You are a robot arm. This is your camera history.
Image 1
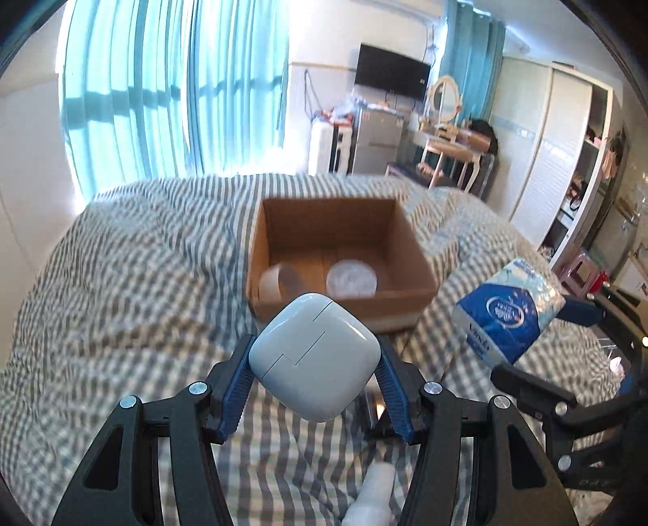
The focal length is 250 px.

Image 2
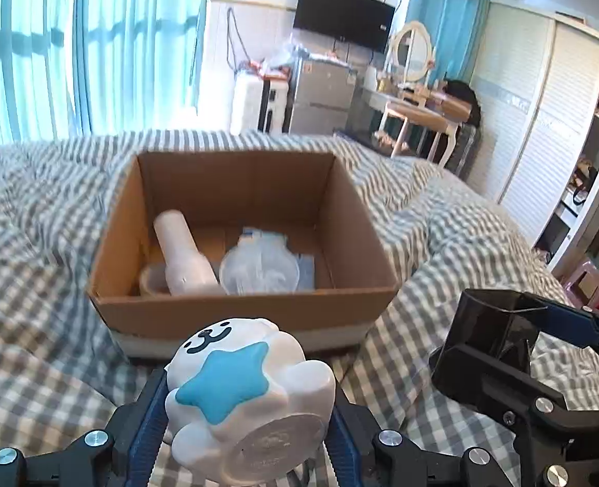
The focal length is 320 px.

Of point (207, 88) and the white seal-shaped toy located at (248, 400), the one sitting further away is point (207, 88).
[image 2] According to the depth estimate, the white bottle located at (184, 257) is 26.8 cm from the camera.
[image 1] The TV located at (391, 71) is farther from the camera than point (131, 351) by 137.1 cm.
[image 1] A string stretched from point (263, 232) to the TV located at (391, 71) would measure 228.4 cm.
